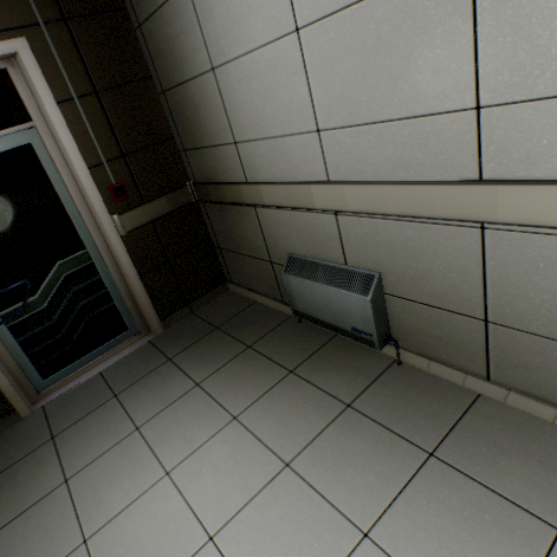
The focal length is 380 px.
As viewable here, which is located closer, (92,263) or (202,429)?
(202,429)

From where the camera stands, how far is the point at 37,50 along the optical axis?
2.51 meters

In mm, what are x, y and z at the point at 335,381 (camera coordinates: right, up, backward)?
(350, -655, -2473)

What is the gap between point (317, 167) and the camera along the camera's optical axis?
2.21 metres

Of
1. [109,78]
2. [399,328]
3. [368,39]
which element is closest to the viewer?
[368,39]

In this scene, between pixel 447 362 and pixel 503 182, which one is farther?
pixel 447 362

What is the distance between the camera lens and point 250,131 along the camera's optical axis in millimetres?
2491

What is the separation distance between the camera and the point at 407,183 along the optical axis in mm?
1792

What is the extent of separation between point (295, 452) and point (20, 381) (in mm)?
2393

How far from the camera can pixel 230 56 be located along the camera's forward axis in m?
2.27

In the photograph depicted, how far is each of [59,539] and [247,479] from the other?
1054 mm

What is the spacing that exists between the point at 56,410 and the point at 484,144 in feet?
10.9

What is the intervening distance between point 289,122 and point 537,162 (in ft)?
4.10

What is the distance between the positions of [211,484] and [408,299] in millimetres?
1482

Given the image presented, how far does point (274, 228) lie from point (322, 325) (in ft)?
2.59

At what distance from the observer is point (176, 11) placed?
7.95ft

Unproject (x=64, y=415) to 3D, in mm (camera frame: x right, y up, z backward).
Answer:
(-1677, -1070, -2827)

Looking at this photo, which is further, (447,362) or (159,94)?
(159,94)

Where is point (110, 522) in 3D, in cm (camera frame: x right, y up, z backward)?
(-90, -130, -196)

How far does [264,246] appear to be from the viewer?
3074 mm

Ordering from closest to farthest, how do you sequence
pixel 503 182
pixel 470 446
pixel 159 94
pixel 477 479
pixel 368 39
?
pixel 503 182 → pixel 368 39 → pixel 477 479 → pixel 470 446 → pixel 159 94

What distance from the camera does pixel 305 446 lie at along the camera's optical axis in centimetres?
210

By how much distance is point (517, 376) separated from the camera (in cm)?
195
